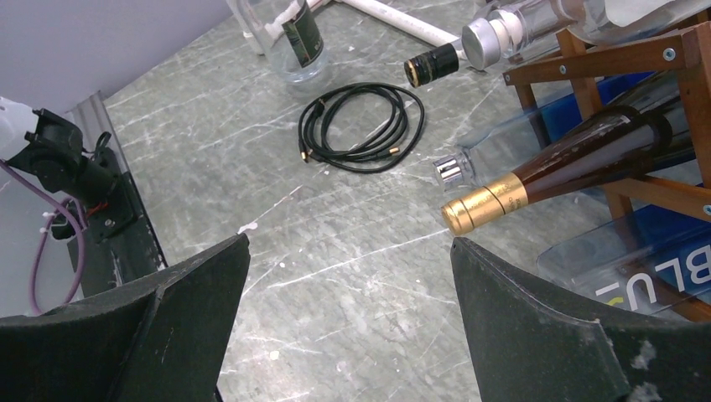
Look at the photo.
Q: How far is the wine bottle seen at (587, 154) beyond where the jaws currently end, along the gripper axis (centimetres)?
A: approx. 12.0 cm
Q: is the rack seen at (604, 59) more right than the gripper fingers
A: yes
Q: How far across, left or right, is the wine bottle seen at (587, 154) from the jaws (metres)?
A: right by 0.175 m
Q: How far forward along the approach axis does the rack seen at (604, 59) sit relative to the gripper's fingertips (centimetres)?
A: approx. 16.9 cm
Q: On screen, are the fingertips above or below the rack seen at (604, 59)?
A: below
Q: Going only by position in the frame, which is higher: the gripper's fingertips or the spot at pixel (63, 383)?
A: the gripper's fingertips
